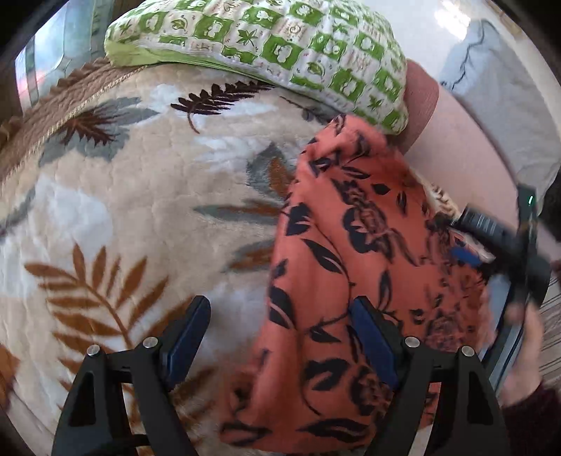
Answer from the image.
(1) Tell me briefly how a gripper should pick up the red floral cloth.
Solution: pinch a raised fold and lift gently
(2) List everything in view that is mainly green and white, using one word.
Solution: pillow
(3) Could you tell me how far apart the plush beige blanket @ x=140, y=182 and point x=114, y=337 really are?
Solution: I'd say 114 mm.
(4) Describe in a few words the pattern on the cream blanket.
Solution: brown and grey leaves
